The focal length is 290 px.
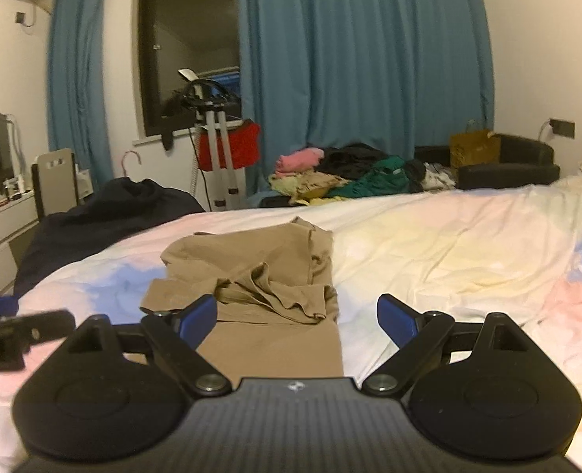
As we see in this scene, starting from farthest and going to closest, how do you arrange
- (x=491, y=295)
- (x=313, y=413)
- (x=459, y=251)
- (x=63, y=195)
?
(x=63, y=195) → (x=459, y=251) → (x=491, y=295) → (x=313, y=413)

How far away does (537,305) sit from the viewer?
288mm

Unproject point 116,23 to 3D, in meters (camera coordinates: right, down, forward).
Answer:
(-1.227, -1.465, 1.343)

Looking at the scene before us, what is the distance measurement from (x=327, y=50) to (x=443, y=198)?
123.7cm

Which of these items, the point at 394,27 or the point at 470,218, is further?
the point at 394,27

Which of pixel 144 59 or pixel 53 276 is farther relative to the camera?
pixel 144 59

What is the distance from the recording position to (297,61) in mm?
1394

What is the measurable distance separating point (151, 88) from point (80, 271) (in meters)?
1.649

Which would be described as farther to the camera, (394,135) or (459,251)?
(394,135)

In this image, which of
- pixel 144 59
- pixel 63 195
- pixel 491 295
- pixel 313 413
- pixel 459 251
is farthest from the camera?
pixel 144 59

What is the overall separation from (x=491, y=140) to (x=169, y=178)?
202.0 centimetres

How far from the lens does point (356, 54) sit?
1.435 meters

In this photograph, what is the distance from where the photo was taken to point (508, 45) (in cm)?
129.6

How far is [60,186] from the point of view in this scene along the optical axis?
1100mm

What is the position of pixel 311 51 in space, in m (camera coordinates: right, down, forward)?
(0.110, -1.040, 1.411)

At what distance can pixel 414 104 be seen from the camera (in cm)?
155.7

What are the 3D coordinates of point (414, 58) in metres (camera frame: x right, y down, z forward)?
(0.783, -1.137, 1.496)

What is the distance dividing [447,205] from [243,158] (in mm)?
960

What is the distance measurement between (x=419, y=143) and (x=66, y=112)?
7.976 ft

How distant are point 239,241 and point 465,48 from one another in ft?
7.178

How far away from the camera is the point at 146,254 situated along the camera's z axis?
1.771 ft

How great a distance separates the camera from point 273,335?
1.031 ft

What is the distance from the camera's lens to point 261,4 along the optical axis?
124.8 cm
